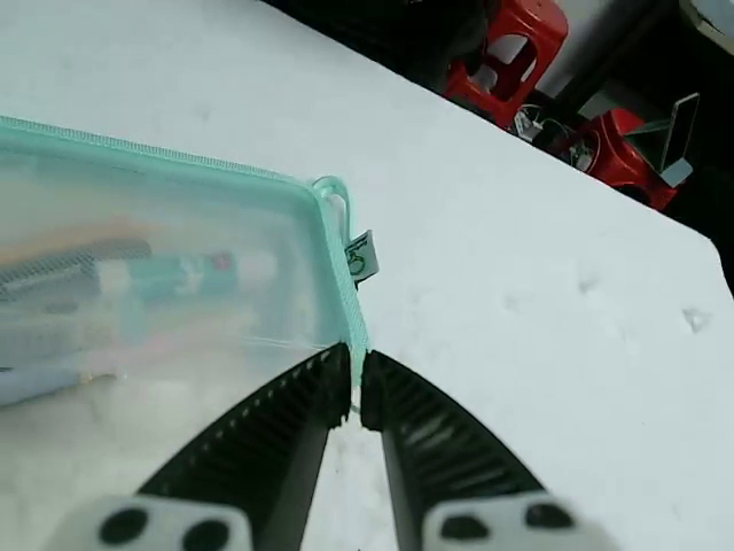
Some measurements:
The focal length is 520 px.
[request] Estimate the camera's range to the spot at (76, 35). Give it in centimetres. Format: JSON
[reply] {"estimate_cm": 32.2}
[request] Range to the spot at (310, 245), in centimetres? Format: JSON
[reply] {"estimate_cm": 31.5}
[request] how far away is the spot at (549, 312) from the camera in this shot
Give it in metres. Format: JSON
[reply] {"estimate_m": 0.401}
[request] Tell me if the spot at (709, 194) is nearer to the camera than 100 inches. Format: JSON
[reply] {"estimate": true}
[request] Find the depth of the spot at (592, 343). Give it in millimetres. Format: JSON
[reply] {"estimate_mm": 407}
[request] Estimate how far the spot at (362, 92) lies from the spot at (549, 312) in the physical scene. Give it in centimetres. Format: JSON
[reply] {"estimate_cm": 23.7}
